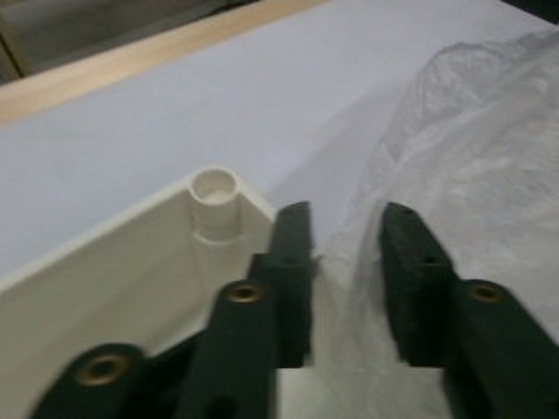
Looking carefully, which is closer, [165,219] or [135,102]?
[165,219]

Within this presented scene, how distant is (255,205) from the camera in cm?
13.8

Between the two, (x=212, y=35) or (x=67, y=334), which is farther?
(x=212, y=35)

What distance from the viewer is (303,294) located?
7.7 centimetres

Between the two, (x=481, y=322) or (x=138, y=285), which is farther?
(x=138, y=285)

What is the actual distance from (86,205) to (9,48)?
52.73 inches

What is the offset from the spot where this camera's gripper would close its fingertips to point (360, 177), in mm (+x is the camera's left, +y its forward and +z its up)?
(-37, 142, 29)

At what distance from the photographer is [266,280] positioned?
7.8 cm

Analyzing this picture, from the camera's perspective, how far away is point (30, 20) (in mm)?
1429

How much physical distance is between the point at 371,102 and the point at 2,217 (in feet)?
0.86

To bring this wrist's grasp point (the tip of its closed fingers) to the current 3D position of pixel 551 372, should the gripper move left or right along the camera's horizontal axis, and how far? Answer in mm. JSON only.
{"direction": "right", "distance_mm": 19}

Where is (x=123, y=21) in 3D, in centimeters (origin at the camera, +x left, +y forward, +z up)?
(63.6, 159.3, 76.8)

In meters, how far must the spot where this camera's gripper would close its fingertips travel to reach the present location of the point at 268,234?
0.04

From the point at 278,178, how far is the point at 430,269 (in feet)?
0.61

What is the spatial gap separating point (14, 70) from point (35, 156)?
1.33 m

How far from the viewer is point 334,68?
13.13 inches

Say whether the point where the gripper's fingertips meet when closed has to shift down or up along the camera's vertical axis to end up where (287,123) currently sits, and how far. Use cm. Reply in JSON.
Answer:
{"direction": "up", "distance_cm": 7.3}

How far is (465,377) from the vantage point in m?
0.07

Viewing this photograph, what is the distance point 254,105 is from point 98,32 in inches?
60.42

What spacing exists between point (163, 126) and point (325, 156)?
11.7 cm

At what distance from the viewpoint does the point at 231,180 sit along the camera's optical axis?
5.68 inches

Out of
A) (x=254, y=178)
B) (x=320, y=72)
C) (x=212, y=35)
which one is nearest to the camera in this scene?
(x=254, y=178)

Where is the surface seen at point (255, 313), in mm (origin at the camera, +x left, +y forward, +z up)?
(4, 66, -18)

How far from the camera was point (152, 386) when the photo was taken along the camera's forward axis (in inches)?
2.44

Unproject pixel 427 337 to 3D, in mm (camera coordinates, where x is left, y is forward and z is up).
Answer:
(-30, 75, -26)

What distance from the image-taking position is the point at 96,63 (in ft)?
1.12

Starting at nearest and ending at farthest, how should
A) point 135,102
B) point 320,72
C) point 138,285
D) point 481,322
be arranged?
point 481,322
point 138,285
point 135,102
point 320,72
